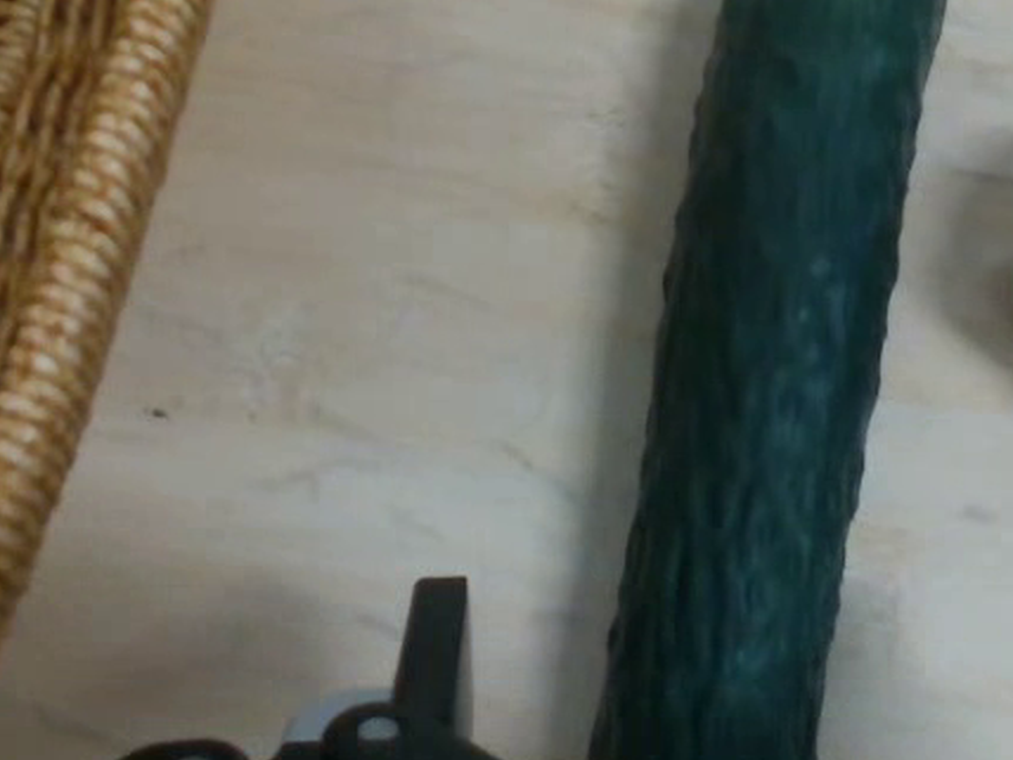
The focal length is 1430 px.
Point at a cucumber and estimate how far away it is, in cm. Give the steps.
Pixel: (786, 245)
Edge pixels: (658, 335), (880, 372)
Apparent span = sqrt((880 - 658)^2 + (372 - 335)^2) = 225 px
Physical span: about 3.6 cm
Depth = focal length * physical span / apparent span = 1430 * 3.6 / 225 = 22.9 cm
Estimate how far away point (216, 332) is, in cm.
25.0
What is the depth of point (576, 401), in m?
0.25
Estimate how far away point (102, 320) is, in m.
0.17
